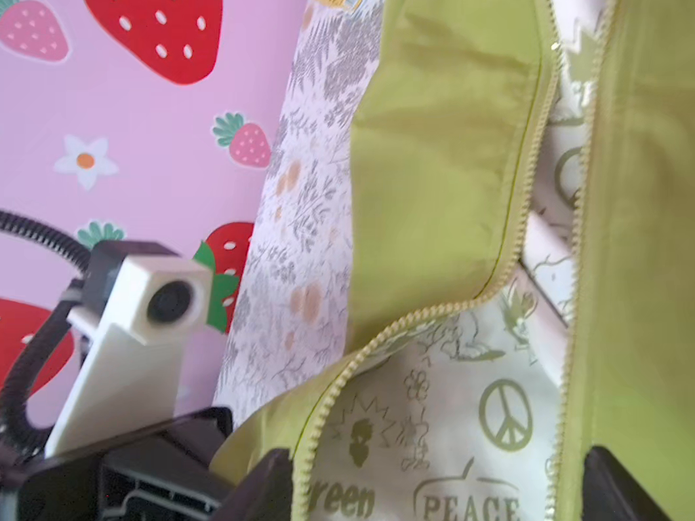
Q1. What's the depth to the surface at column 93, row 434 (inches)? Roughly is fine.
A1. Approximately 9 inches

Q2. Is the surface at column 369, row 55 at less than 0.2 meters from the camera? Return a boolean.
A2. False

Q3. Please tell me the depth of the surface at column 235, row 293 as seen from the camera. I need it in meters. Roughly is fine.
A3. Approximately 0.75 meters

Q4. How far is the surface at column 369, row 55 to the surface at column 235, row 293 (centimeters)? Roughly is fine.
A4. Approximately 43 centimeters

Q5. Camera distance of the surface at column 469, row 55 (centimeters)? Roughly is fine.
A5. Approximately 22 centimeters

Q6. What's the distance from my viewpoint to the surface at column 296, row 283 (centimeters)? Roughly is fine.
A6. Approximately 50 centimeters

